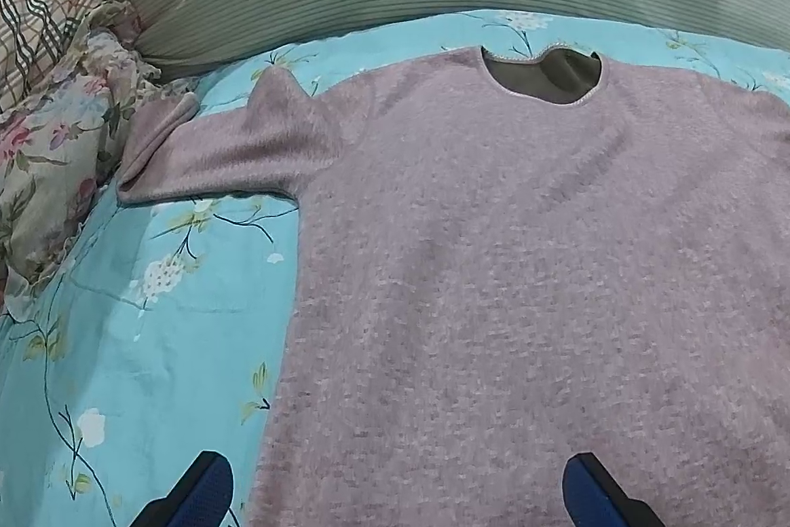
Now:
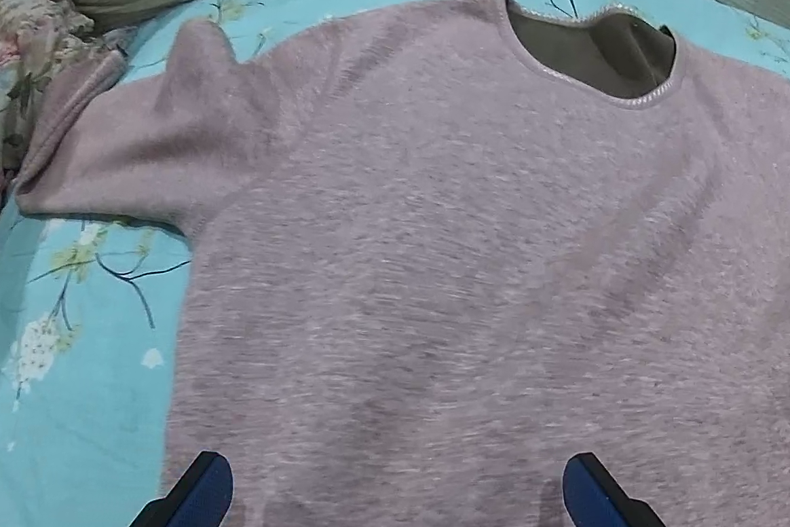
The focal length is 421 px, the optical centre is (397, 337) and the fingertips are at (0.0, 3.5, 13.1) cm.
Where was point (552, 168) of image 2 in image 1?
[516, 142]
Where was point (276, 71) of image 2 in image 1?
[332, 104]
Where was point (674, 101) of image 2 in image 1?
[598, 99]
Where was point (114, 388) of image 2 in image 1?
[242, 282]
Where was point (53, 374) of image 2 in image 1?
[181, 286]
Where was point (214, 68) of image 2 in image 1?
[296, 97]
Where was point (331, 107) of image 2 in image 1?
[376, 122]
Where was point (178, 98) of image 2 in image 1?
[267, 117]
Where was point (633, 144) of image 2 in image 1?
[567, 126]
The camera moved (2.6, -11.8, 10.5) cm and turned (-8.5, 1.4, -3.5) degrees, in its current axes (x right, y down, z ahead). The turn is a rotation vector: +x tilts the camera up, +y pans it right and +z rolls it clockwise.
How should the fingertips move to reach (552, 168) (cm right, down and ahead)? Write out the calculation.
Match in image 1: (516, 142)
Lens distortion: too large to triangulate
Estimated depth ≈ 18.0 cm
Right of the camera ≈ 7.4 cm
Down from the camera ≈ -8.1 cm
From the fingertips = (right, down, depth) - fingertips = (7.4, -8.1, 18.0) - (0.0, 3.5, 13.1) = (7.4, -11.6, 4.9) cm
Between the fingers? no
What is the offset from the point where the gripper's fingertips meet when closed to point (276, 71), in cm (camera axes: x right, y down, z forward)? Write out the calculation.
Match in image 1: (332, 104)
Lens distortion: large, but it mostly cancels out here
Without the rotation = (332, 104) rotated by (8.5, -1.4, 3.5) degrees = (332, 9)
Disparity in y = 9 - 71 = -62 px
Pixels from centre = 9 - 337 = -328 px
Depth = (focal length × move down - pixels from centre × move ahead) / disparity = (421 × (-11.8) - (-328) × 10.5) / (-62) = (-4967.8 - (-3444)) / (-62) = -1523.8 / (-62) = 24.6 cm
Right of the camera ≈ -8.6 cm
Down from the camera ≈ -18.9 cm
From the fingertips = (right, down, depth) - fingertips = (-8.6, -18.9, 24.6) - (0.0, 3.5, 13.1) = (-8.6, -22.4, 11.5) cm
Between the fingers? no
